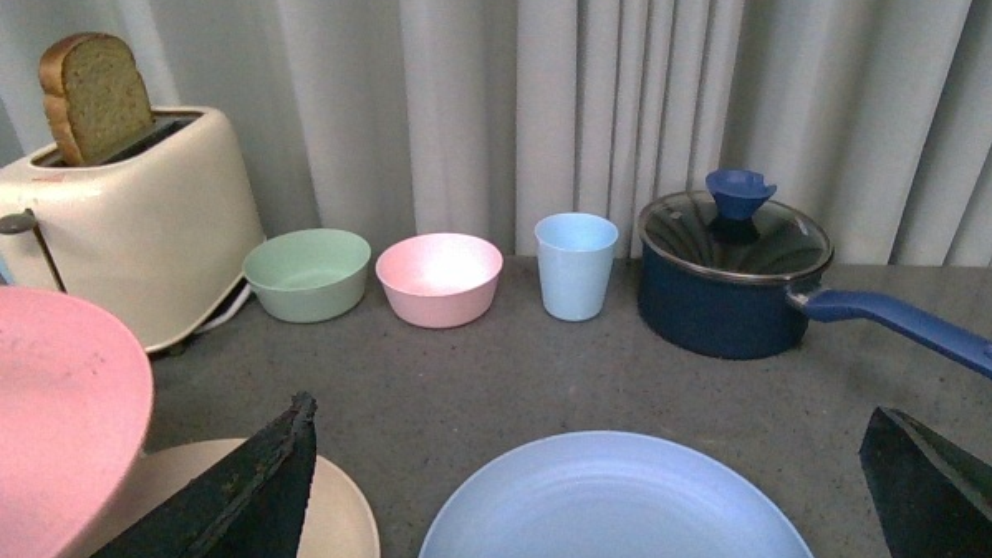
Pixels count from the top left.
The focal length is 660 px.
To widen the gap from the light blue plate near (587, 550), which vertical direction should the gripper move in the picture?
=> Up.
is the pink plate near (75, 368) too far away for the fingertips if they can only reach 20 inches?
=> Nope.
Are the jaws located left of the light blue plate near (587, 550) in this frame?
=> Yep.
